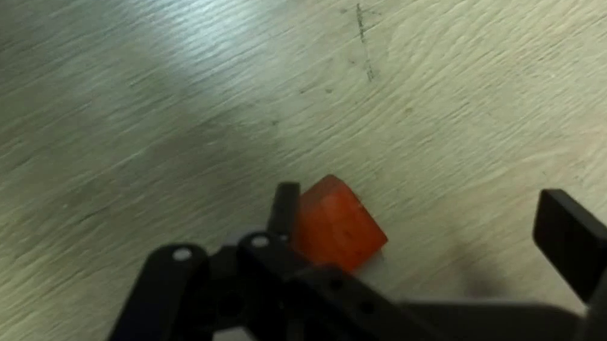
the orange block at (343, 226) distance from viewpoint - 21.0 cm
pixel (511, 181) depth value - 28.1 cm
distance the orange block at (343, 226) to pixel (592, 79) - 20.7 cm
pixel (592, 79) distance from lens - 28.4 cm
